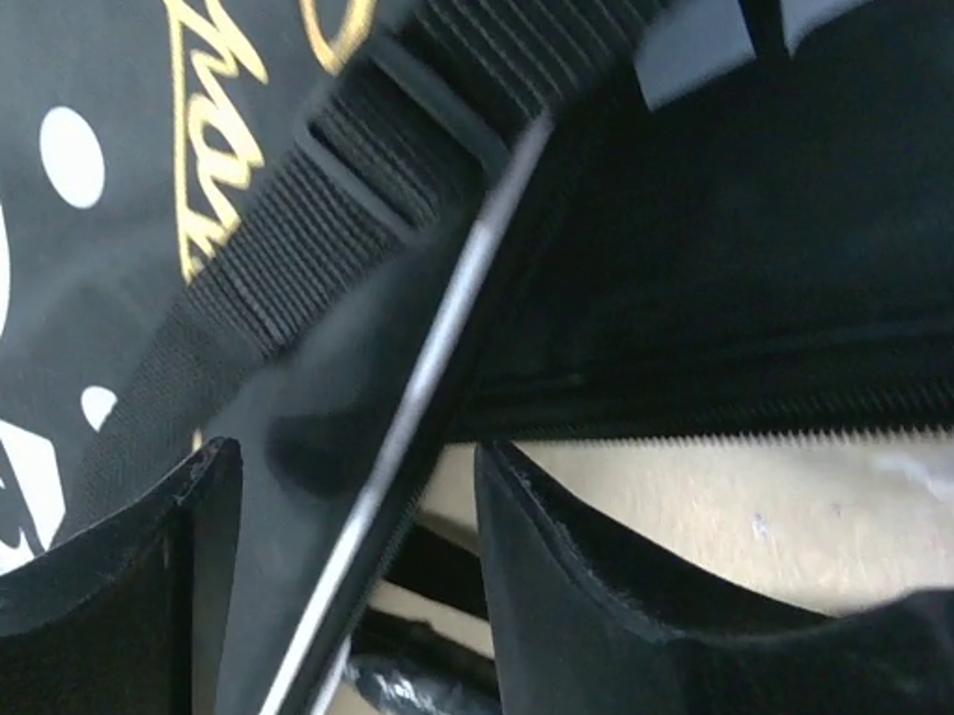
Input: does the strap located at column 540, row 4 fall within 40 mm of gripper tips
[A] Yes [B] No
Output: [B]
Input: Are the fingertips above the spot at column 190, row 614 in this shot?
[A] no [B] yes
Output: [B]
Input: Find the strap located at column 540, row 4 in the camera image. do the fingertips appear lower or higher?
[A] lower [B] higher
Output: [A]
